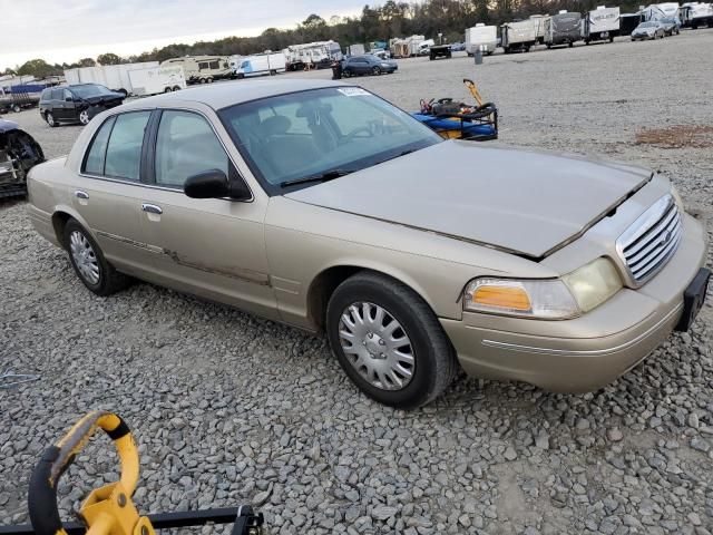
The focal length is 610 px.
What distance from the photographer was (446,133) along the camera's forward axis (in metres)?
7.81

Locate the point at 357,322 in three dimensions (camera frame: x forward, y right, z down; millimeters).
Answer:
(3068, 3, 277)

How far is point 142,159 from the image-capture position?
4.15 m

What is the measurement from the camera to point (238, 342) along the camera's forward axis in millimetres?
4125

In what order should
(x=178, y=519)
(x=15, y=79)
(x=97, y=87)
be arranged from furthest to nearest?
1. (x=15, y=79)
2. (x=97, y=87)
3. (x=178, y=519)

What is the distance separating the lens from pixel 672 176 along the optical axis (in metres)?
6.67

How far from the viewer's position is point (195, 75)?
51500 millimetres

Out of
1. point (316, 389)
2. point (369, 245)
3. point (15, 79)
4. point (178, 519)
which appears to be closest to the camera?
point (178, 519)

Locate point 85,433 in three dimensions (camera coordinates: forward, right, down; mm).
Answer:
(1430, -635, 388)

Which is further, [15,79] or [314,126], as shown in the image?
[15,79]

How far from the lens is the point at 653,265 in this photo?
2.80 metres

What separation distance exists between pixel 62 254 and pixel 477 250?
540cm

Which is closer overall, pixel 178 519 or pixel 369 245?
pixel 178 519

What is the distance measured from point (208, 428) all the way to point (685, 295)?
245cm

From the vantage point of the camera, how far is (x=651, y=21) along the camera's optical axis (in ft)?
141

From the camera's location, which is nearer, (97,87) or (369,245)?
(369,245)

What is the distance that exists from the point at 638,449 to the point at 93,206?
12.9 feet

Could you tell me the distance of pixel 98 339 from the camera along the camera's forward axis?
14.6ft

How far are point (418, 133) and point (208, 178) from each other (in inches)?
61.8

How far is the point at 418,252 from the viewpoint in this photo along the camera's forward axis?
8.96 feet

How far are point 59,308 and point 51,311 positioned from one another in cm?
7

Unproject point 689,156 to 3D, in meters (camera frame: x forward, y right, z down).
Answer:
(7.67, 4.18, -1.39)

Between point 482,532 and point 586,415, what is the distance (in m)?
0.90
